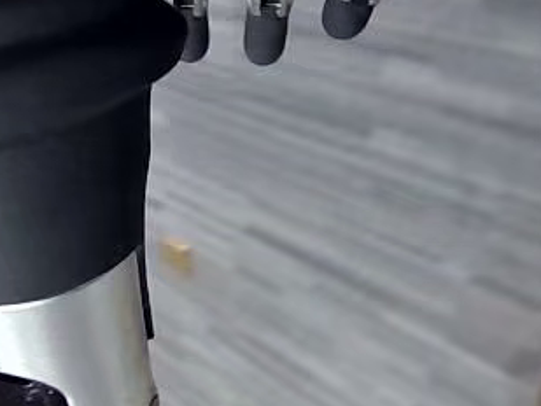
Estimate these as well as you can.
Compared with the spot at pixel (536, 181), is the spot at pixel (265, 123) closer to the camera? Write 1 for yes and 0 for no.
0

From where this photo was taken, how far away is the spot at pixel (506, 53)? (Unit: centimeters)
67.5 centimeters.

Is it more than 10 centimeters from the camera to the spot at pixel (81, 128)? Write 1 for yes and 0 for no.
0

I'm trying to tell which is farther from the camera, the spot at pixel (510, 401) or the spot at pixel (219, 359).
My answer is the spot at pixel (219, 359).

How far is the spot at pixel (258, 142) from me, looking through this camera? (Unit: centimeters)
Estimated at 95.5 centimeters.

